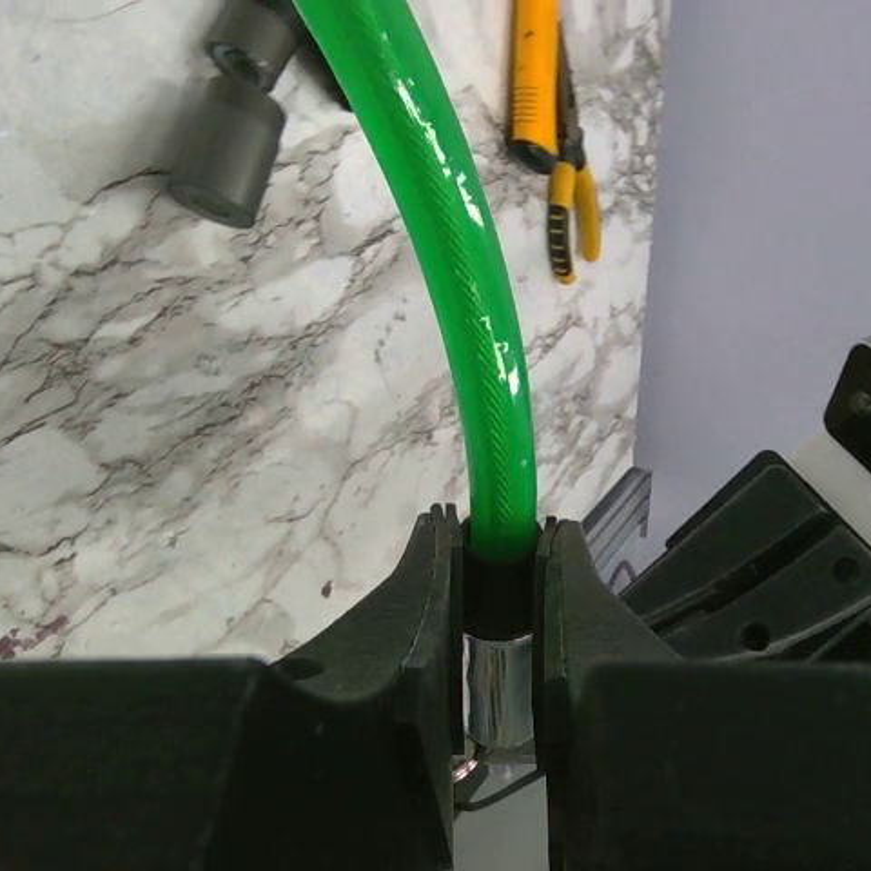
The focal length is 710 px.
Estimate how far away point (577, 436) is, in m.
0.627
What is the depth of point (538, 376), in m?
0.528
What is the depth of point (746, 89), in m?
0.616
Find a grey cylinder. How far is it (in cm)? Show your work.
Position in the image: (229, 153)
Opposite edges: (206, 217), (250, 86)
Apparent span = √((250 - 206)² + (217 - 86)²) = 138 px
True span ≈ 4.4 cm
Depth = focal length × true span / apparent span = 710 × 4.4 / 138 = 22.6 cm
